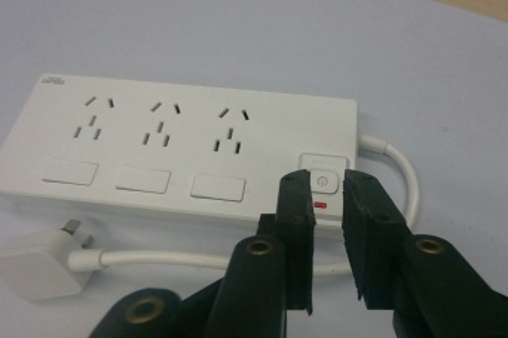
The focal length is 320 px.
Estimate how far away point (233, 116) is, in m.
0.202
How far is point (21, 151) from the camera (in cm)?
19.4
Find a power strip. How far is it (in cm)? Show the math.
Position in the image: (184, 151)
Edges: (8, 137), (353, 165)
Size in pixels = sqrt((353 - 8)^2 + (165 - 137)^2) = 346 px
Actual size ≈ 21.2 cm
Distance from the camera = focal length * actual size / size in pixels = 320 * 21.2 / 346 = 19.6 cm
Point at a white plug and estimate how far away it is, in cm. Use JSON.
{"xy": [34, 266], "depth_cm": 15.9}
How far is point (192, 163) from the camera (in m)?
0.189
